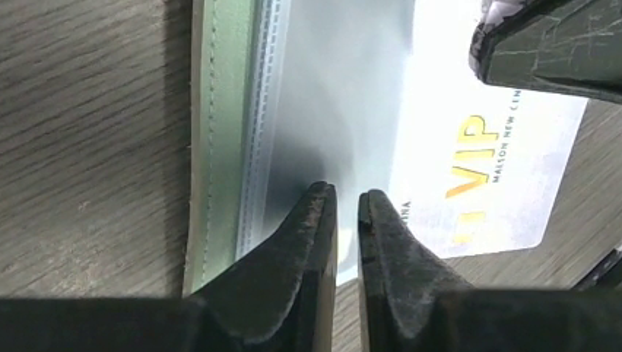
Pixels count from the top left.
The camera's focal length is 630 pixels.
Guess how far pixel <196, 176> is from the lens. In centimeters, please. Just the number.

13.0

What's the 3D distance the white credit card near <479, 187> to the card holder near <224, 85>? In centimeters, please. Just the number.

9.6

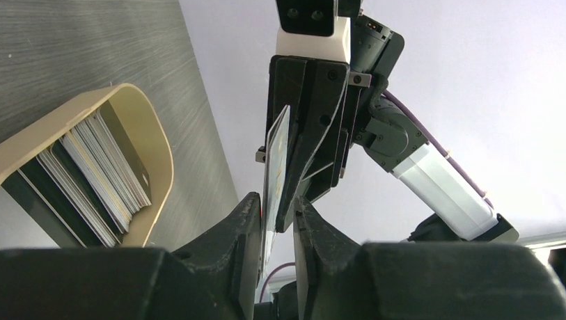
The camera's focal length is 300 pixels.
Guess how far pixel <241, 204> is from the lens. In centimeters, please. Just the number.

12.7

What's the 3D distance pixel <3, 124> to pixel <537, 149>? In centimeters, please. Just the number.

92.8

